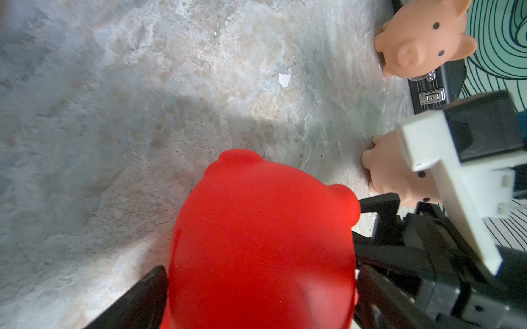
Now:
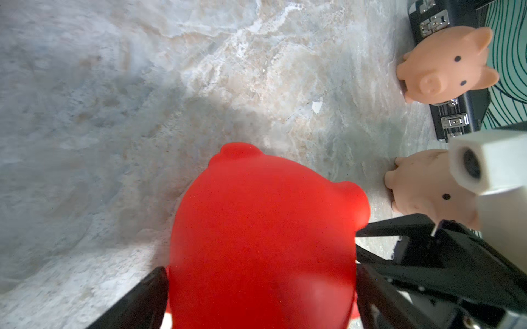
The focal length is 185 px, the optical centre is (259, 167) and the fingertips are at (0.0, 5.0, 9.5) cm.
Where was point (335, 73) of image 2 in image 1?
[306, 41]
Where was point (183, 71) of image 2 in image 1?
[97, 29]
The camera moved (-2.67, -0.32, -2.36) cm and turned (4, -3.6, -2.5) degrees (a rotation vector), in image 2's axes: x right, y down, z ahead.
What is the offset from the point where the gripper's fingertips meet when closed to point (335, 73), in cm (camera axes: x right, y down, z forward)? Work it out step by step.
In image 1: (306, 41)
Lens distortion: small
Without the rotation = (306, 41) rotated by (-4, 3.6, 2.5) degrees = (321, 59)
Shift in x = 321 − 335 = -14 px
Pixels from centre = 321 − 259 = 62 px
Depth = (focal length × move right − pixels from centre × move ahead) / shift = (185 × (-2.67) − 62 × (-2.36)) / (-14) = (-493.95 − (-146.32)) / (-14) = -347.63 / (-14) = 24.8 cm
Right of the camera ≈ 10.3 cm
Down from the camera ≈ -12.0 cm
Offset = (right, down, depth) − fingertips = (10.3, -12.0, 24.8) − (0.0, 5.0, 9.5) = (10.3, -17.0, 15.3) cm
Would the fingertips close on that exact spot? no
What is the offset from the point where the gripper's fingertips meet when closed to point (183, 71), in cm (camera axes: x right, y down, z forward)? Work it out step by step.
In image 1: (97, 29)
Lens distortion: small
Without the rotation = (97, 29) rotated by (-4, 3.6, 2.5) degrees = (129, 48)
Shift in x = 129 − 183 = -54 px
Pixels from centre = 129 − 259 = -130 px
Depth = (focal length × move right − pixels from centre × move ahead) / shift = (185 × (-2.67) − (-130) × (-2.36)) / (-54) = (-493.95 − 306.8) / (-54) = -800.75 / (-54) = 14.8 cm
Right of the camera ≈ -6.1 cm
Down from the camera ≈ -7.2 cm
Offset = (right, down, depth) − fingertips = (-6.1, -7.2, 14.8) − (0.0, 5.0, 9.5) = (-6.1, -12.2, 5.3) cm
Would the fingertips close on that exact spot? no
